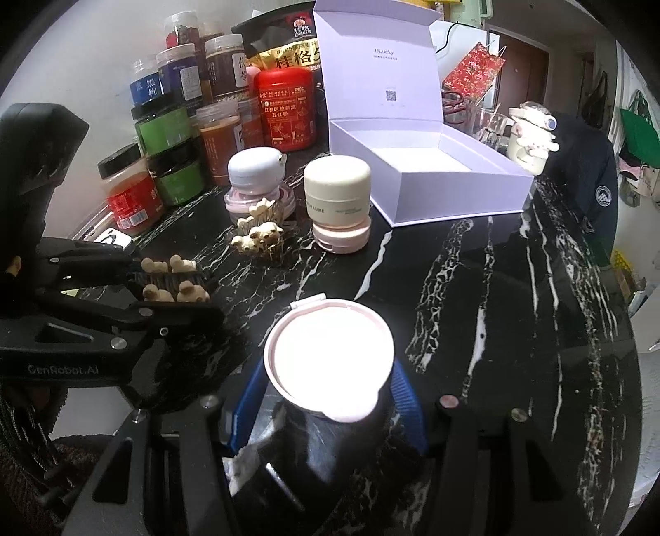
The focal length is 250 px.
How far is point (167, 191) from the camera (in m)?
0.270
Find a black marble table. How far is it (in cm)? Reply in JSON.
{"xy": [515, 288], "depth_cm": 18.4}
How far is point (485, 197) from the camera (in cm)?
23.8
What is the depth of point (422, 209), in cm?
23.3
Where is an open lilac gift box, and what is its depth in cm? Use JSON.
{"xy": [433, 173], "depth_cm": 20.3}
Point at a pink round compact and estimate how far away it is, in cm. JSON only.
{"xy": [328, 358], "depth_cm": 11.3}
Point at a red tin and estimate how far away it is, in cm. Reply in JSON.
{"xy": [285, 109], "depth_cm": 33.0}
